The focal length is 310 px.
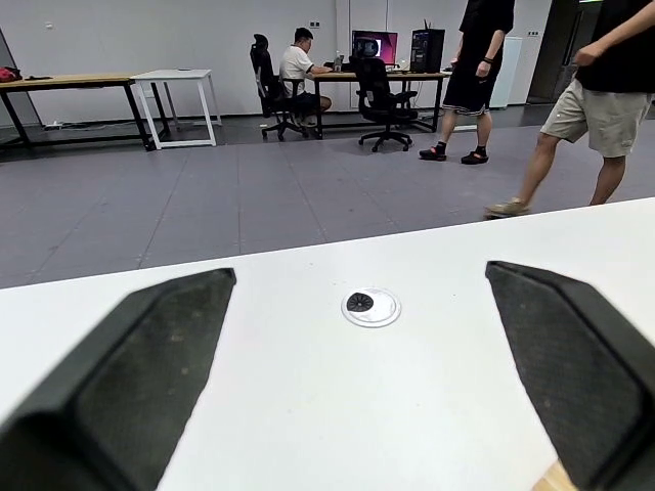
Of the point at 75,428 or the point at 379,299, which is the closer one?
the point at 75,428

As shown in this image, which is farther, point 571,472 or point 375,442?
point 375,442

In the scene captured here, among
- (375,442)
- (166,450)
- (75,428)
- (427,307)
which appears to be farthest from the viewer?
(427,307)

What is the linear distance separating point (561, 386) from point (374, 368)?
0.653 ft

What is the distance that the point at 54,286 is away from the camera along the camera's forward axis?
0.331 m

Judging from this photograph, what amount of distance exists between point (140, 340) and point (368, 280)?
0.295 meters

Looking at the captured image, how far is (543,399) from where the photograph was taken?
0.236ft

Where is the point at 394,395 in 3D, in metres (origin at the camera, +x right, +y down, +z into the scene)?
(0.037, 0.102, 0.235)

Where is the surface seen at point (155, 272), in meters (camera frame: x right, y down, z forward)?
(-0.218, 0.013, 0.353)

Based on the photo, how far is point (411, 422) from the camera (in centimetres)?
21.8

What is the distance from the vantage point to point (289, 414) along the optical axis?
22.0cm

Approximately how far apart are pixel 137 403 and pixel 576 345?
0.084 m

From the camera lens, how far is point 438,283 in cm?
34.6

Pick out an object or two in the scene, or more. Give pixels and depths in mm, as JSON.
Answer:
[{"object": "round white grommet", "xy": [370, 308], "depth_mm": 309}]

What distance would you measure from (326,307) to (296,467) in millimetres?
143

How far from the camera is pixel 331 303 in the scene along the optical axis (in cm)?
31.4

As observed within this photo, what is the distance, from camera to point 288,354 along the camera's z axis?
0.863 ft

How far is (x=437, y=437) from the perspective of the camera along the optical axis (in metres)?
0.210
